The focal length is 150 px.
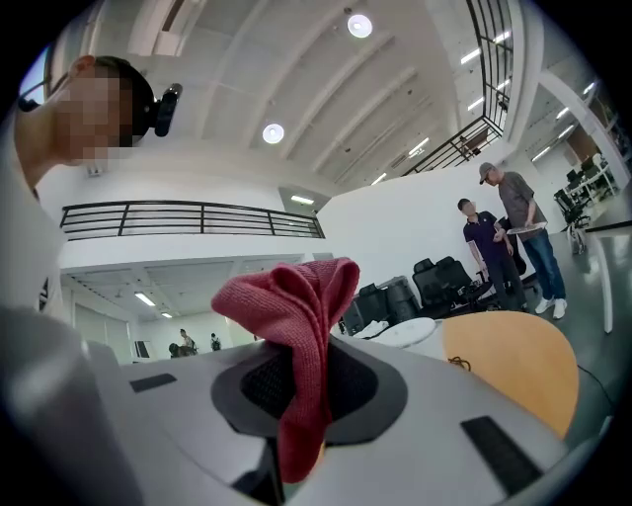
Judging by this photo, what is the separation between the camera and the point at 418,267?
6.948 feet

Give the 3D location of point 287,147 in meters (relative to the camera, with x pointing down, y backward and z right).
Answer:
(-3.891, -4.399, -0.835)

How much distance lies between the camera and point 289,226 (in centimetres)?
403.7

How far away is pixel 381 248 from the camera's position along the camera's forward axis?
9.791 feet

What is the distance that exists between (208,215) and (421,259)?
4216 mm

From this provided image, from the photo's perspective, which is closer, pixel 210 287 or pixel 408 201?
pixel 408 201

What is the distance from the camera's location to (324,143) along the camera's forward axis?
468.9cm

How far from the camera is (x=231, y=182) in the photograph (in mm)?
3382

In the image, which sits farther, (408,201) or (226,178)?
(226,178)

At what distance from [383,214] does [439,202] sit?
1.134m

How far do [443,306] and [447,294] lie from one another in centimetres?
25.5

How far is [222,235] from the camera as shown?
2458 mm

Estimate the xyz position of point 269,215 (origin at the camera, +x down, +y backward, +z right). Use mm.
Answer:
(-1087, -3471, -1044)

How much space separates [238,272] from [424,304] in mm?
3907

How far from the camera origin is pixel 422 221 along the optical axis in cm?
238.0

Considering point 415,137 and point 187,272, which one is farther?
point 415,137

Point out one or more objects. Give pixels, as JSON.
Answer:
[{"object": "table", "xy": [518, 361]}]

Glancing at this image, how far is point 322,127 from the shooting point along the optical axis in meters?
4.094
